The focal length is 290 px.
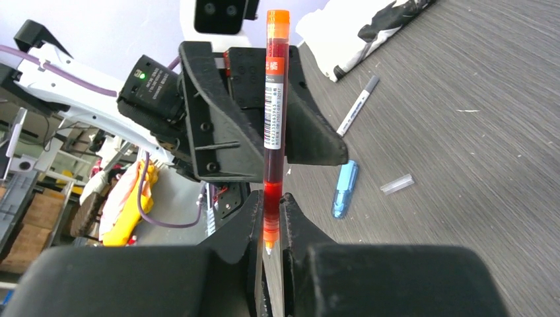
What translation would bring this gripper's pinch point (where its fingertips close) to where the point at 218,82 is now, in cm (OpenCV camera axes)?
(-3.7, -7.3, 4.8)

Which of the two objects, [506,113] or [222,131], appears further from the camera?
[506,113]

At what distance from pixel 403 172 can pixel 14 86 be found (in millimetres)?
508

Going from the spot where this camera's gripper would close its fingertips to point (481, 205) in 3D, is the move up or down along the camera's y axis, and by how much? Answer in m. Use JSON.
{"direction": "down", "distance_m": 0.029}

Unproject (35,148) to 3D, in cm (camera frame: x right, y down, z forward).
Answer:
(-67.7, -3.9, 79.4)

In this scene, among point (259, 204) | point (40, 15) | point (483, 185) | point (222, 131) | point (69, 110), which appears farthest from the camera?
point (40, 15)

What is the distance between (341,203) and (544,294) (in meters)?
0.223

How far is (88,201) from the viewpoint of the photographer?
2185 millimetres

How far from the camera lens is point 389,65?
475mm

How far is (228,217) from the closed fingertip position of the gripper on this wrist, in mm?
459

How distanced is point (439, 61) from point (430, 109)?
8.2 centimetres

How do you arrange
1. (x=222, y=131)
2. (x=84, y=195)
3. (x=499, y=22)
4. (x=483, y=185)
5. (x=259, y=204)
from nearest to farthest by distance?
(x=259, y=204)
(x=222, y=131)
(x=483, y=185)
(x=499, y=22)
(x=84, y=195)

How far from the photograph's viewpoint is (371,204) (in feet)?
1.281

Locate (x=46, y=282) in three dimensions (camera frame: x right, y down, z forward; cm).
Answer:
(-2.5, 1.3, 3.1)

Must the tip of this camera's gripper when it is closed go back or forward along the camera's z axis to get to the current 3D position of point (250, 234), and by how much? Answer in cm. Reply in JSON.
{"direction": "back", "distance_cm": 6.1}

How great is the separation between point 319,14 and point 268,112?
1.973ft

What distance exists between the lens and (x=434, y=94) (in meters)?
0.396

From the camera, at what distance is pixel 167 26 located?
0.693 metres

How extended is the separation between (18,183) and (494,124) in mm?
4353

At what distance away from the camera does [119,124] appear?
462 mm

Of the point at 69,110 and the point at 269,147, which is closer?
the point at 269,147

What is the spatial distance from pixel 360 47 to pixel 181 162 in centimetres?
38.6

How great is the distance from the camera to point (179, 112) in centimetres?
28.3

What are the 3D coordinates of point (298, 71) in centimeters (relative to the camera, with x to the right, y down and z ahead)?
(1.8, -7.5, 23.8)

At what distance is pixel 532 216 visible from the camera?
271 millimetres

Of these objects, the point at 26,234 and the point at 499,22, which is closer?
the point at 499,22

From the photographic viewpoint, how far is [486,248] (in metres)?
0.284
